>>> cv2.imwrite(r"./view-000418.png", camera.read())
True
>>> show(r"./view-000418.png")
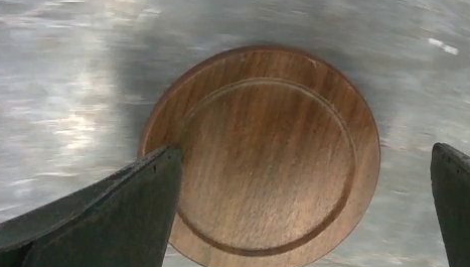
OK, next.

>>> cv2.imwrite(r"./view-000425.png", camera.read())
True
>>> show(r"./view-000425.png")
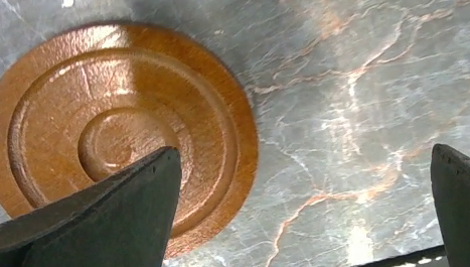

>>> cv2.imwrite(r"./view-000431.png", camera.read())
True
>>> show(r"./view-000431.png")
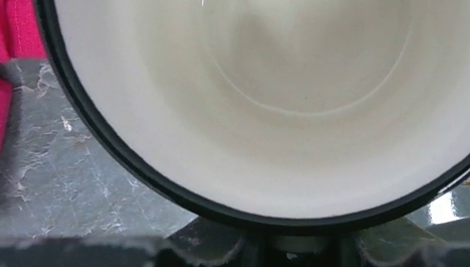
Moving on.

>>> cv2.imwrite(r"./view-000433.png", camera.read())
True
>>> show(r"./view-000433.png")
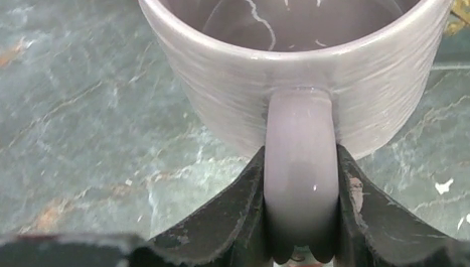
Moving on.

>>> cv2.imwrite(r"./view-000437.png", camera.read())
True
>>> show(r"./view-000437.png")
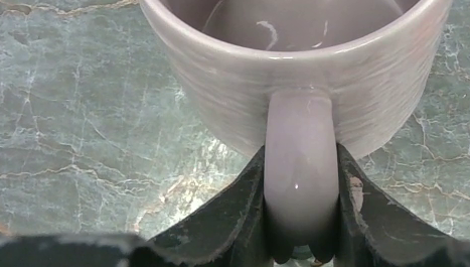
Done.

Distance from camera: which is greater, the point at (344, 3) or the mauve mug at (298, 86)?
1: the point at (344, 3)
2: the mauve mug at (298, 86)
1
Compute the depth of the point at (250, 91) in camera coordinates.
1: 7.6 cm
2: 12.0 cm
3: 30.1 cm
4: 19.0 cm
2
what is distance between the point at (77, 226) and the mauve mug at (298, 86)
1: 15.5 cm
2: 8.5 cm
1
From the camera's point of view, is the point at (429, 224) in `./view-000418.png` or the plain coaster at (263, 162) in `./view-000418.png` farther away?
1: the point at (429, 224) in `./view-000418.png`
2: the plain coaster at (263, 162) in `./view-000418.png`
1
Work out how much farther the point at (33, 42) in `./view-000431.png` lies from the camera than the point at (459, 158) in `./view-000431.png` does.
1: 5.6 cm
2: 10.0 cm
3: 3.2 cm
2
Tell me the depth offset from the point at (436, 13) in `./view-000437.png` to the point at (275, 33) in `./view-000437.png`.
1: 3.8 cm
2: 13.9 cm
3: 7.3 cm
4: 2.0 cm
3
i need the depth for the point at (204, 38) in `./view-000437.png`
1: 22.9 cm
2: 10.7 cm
2
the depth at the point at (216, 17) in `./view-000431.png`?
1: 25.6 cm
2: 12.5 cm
2
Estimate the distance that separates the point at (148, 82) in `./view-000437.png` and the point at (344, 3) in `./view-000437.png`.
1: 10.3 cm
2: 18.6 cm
1
